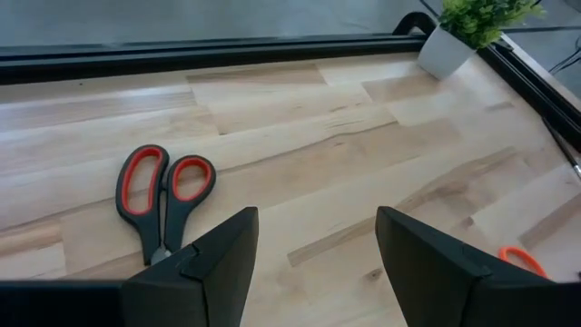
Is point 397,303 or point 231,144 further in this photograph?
point 231,144

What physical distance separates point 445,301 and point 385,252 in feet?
0.102

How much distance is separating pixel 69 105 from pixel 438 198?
389 millimetres

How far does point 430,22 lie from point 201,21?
1.282 feet

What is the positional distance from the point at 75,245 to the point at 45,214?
0.033 metres

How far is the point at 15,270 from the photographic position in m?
0.188

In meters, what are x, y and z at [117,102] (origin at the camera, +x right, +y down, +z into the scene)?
(-0.168, -0.061, 0.280)

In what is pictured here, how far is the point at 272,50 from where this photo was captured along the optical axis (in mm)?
375

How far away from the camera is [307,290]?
23.8 cm

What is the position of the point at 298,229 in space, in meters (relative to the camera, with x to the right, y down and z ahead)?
(0.005, 0.057, 0.265)

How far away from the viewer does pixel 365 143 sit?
1.153 feet

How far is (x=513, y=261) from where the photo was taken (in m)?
0.316

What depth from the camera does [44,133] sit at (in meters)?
0.241

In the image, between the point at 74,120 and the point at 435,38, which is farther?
the point at 435,38

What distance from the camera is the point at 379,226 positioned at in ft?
0.343

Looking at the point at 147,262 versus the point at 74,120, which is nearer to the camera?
the point at 147,262

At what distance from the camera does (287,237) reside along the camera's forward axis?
258mm
